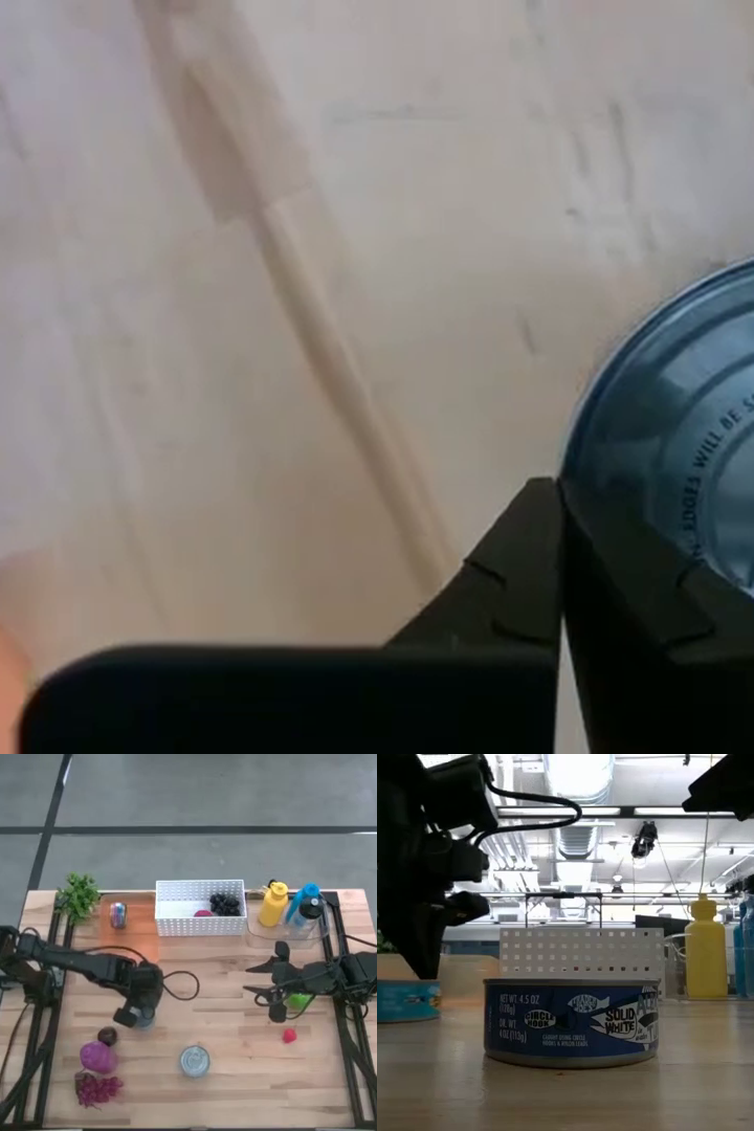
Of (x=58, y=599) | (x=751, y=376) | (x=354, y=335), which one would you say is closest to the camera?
(x=751, y=376)

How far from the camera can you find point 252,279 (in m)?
0.15

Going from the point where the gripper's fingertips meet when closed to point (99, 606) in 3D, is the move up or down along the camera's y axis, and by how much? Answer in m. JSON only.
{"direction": "down", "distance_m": 0.031}

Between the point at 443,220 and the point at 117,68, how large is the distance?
7.5cm

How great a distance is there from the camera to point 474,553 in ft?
0.25

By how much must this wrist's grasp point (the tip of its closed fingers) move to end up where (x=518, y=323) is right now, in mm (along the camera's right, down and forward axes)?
(-1, -31, 28)

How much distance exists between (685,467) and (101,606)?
0.427 feet

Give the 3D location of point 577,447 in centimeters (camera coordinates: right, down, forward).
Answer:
(4.0, 1.4, 13.1)

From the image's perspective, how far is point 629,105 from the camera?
0.411 feet

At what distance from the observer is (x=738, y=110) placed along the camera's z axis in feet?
0.39

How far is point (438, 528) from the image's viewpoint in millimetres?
142

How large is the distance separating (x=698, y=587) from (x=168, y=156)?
13.2cm

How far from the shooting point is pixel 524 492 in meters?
0.10

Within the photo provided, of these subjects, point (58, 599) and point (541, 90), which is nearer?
point (541, 90)

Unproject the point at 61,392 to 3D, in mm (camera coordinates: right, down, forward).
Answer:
(-67, 3, 160)

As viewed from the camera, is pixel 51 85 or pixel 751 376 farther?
pixel 51 85

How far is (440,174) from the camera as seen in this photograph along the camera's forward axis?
0.445ft

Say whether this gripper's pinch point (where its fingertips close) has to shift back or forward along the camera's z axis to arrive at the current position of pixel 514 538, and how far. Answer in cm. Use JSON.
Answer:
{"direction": "back", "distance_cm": 2.7}

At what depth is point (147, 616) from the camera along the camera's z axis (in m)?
0.16

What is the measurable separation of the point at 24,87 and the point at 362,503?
112 millimetres

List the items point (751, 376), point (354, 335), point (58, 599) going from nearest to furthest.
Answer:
point (751, 376)
point (354, 335)
point (58, 599)

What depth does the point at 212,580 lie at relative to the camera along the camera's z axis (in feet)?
0.51

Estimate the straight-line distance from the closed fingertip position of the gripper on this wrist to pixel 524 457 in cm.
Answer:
3.0

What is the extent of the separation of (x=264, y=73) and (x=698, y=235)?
0.304 ft

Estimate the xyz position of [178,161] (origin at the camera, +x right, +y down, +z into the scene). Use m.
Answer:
(-0.040, -0.044, 0.149)

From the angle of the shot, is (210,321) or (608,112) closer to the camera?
(608,112)

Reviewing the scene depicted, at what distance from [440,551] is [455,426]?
0.03 metres
